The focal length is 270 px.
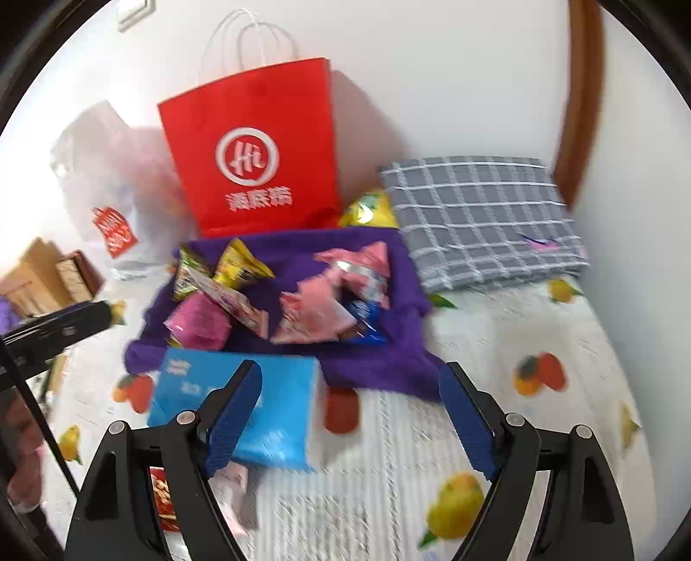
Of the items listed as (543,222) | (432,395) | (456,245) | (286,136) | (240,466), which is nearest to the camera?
(240,466)

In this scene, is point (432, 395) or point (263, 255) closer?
point (432, 395)

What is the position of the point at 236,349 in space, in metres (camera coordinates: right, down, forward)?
(-0.129, 0.062, 0.277)

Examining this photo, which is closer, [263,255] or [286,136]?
[286,136]

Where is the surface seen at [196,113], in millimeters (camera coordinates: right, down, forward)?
(-193, -227, 235)

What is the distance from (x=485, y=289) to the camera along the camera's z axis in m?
0.317

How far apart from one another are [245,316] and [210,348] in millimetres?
53

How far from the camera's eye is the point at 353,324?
10.55 inches

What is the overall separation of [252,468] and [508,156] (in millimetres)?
609

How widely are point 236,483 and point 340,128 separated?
485mm

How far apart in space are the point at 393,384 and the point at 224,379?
0.489 feet

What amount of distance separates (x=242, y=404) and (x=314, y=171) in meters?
0.304

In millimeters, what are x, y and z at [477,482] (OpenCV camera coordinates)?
(111, 165, 171)

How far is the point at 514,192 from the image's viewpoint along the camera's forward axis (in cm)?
37.0

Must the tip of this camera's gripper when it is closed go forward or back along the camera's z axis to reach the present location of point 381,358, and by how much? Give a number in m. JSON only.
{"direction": "forward", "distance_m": 0.102}

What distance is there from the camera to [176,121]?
23.5 centimetres

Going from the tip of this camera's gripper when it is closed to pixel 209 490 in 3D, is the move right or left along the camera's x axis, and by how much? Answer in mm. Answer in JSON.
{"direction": "left", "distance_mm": 37}

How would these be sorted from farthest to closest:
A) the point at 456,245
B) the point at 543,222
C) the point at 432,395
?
the point at 543,222, the point at 456,245, the point at 432,395

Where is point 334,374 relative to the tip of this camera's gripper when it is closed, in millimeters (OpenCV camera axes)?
(-16, 36, 102)

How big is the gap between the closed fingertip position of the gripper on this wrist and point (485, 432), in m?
0.075

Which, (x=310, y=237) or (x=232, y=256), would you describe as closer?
(x=232, y=256)

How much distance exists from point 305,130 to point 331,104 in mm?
45

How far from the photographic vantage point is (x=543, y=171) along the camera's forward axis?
0.370m

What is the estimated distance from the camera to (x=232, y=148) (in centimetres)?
28.0

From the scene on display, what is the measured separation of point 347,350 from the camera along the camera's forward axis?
26.2cm

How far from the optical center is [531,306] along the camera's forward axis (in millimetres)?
299

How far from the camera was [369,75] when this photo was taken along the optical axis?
30.7cm
